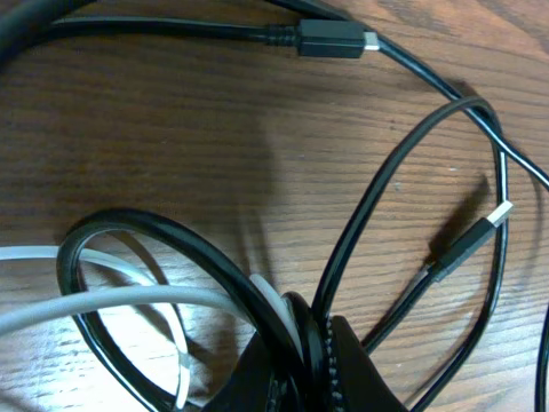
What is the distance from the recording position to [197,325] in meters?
0.127

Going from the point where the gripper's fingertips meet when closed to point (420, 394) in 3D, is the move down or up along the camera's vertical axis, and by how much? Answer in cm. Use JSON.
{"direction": "down", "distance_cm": 5.9}

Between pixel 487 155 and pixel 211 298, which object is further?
pixel 487 155

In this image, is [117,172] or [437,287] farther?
[437,287]

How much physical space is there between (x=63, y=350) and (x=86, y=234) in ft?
0.126

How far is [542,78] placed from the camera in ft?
0.534

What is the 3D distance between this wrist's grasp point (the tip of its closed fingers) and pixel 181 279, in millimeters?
46

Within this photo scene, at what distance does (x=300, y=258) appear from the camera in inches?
5.34

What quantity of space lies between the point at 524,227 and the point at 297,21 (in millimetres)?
152

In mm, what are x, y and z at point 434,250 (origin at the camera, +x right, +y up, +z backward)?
(71, -20, -159)

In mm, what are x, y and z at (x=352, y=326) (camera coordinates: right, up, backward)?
(33, -50, -151)

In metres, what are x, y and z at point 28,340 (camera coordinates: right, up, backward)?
(-0.069, -0.038, -0.110)

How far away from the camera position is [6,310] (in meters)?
0.106

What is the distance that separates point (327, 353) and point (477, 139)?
0.122 metres

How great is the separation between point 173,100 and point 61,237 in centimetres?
4.9

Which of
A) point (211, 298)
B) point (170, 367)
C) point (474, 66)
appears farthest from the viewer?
point (474, 66)

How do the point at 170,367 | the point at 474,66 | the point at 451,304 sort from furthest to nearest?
the point at 451,304 > the point at 474,66 > the point at 170,367

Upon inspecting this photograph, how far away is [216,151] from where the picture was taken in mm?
117

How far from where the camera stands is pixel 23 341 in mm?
109

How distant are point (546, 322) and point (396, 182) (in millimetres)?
148

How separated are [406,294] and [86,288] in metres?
0.123

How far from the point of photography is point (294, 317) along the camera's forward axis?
0.087m

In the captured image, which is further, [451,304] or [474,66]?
[451,304]

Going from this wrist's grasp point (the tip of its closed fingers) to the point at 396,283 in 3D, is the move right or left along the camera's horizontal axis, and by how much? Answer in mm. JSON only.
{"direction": "right", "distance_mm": 45}

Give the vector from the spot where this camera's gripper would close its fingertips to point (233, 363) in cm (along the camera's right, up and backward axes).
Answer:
(-2.2, -2.3, -4.0)

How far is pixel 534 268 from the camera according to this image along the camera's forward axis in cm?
19.0

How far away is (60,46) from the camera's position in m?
0.098
